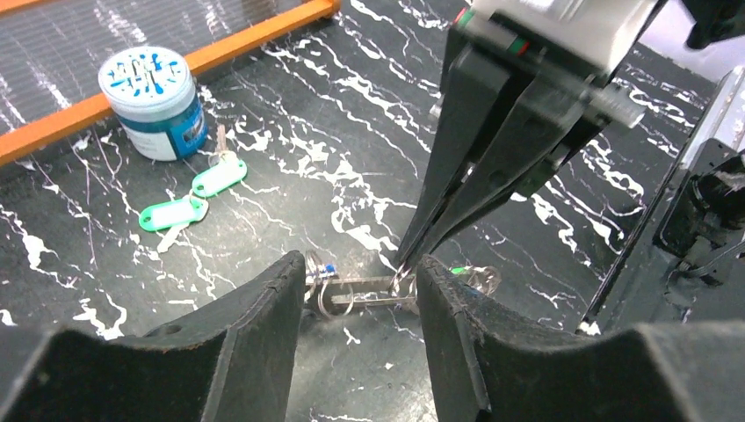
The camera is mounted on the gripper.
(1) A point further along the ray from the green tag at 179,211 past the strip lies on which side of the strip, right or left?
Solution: left
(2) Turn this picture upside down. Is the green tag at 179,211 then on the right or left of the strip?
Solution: left
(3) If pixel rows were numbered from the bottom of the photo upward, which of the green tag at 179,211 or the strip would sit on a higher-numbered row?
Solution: the strip
